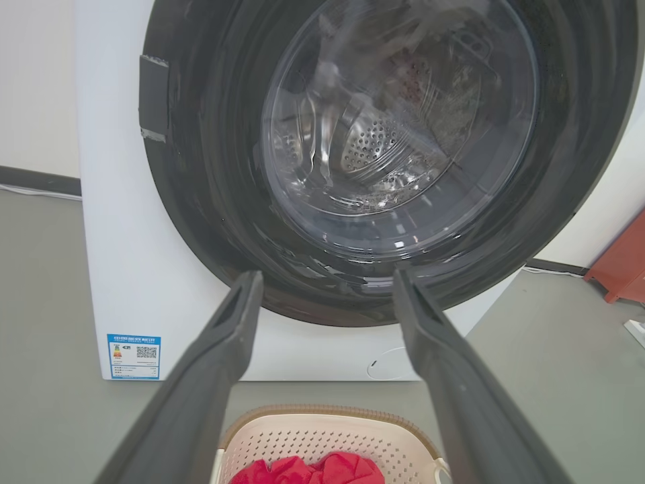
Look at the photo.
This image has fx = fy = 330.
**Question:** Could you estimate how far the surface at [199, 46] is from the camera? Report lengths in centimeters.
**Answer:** 24

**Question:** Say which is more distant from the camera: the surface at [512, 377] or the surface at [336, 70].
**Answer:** surface at [512, 377]

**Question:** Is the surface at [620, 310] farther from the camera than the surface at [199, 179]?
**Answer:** yes

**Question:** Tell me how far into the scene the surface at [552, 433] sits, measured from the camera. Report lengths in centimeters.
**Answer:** 65

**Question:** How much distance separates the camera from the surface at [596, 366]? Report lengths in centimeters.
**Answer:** 84

